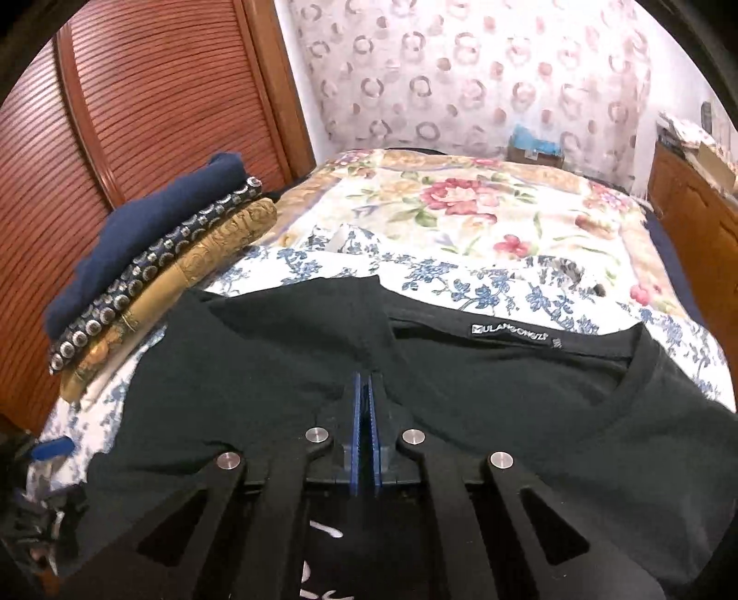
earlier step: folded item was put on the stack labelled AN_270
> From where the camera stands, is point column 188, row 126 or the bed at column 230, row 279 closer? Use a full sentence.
Checking point column 188, row 126 against the bed at column 230, row 279, the one with less depth is the bed at column 230, row 279.
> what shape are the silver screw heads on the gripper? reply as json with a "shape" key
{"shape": "round"}
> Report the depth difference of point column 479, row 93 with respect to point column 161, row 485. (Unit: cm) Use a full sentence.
In this image, point column 479, row 93 is behind point column 161, row 485 by roughly 110.9 cm.
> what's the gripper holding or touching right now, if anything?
possibly the black shirt, hard to tell
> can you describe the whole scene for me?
it's a bedroom with a bed covered in floral fabric, and a dark t-shirt is spread out in front of the gripper. a stack of folded cloths sits on the left near a reddish-brown slatted wooden door, and there's a wooden cabinet with stuff on top at the right. a pale curtain with a ring pattern hangs at the back.
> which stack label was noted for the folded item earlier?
the folded item went on the stack labelled AN_270.
